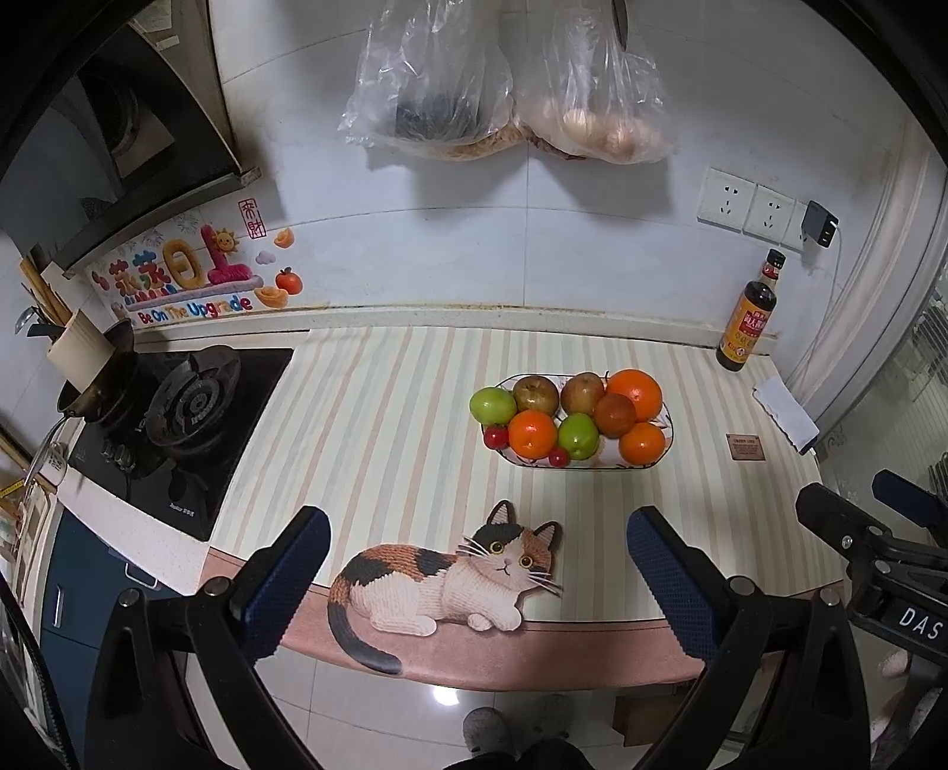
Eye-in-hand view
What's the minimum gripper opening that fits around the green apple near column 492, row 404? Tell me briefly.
6.1 cm, roughly.
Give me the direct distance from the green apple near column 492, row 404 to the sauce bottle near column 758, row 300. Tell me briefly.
Just about 47.9 cm.
